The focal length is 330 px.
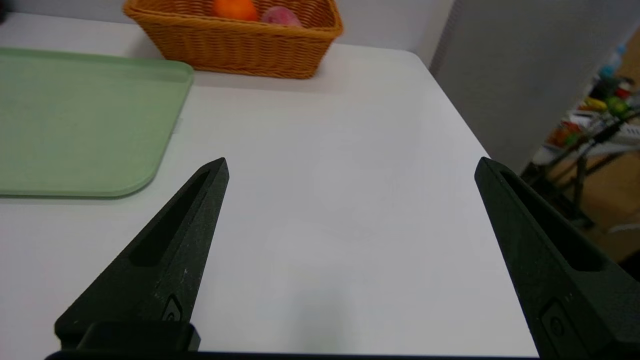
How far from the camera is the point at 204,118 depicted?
401mm

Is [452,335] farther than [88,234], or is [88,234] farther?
[88,234]

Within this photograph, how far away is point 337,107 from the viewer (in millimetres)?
460

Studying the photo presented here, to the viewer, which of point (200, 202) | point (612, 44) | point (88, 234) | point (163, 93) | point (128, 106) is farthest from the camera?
point (612, 44)

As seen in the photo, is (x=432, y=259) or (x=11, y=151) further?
(x=11, y=151)

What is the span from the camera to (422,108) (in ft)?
1.610

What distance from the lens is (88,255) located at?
0.255m

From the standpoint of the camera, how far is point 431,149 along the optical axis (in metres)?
0.419

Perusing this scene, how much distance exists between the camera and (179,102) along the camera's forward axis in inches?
16.10

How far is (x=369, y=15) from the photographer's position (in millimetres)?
612

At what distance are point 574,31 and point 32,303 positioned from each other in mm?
922

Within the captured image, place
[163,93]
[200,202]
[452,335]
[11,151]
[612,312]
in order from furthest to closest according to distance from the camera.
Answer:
[163,93]
[11,151]
[452,335]
[200,202]
[612,312]

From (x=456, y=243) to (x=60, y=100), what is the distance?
0.474 meters

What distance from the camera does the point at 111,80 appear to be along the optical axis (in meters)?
0.427

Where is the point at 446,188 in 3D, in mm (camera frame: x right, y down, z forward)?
(140, 8, 368)

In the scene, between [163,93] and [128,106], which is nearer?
[128,106]

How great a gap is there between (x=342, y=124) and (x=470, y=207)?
18.8 centimetres

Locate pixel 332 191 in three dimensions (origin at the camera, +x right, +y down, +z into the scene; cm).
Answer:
(1.0, 1.0, 34.1)

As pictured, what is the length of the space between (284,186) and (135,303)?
0.272 metres

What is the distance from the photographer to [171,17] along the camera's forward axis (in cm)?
39.8

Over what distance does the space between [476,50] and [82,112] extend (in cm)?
72.7

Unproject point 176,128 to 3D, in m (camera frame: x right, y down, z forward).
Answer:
(-0.172, -0.063, 0.380)

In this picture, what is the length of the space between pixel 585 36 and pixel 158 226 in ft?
2.872
